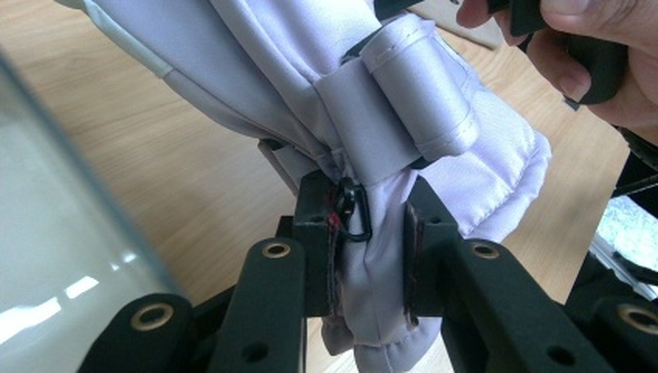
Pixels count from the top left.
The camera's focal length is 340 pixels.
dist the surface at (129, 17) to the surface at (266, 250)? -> ~7.3 cm.
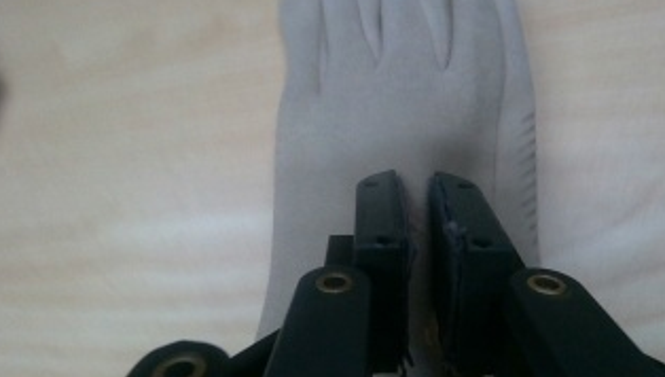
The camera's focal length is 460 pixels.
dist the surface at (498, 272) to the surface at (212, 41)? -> ~16.7 cm.
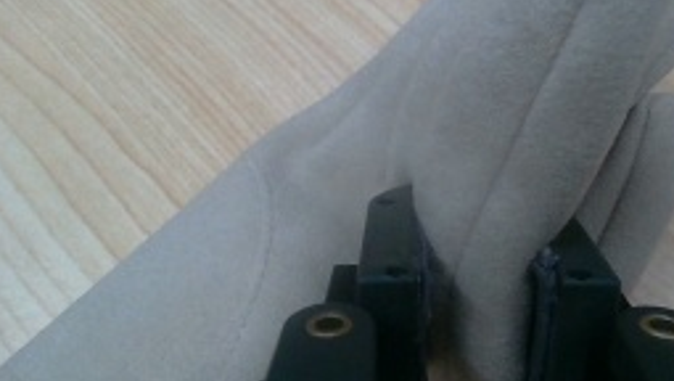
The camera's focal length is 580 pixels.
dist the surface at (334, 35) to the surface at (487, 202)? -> ~10.3 cm.
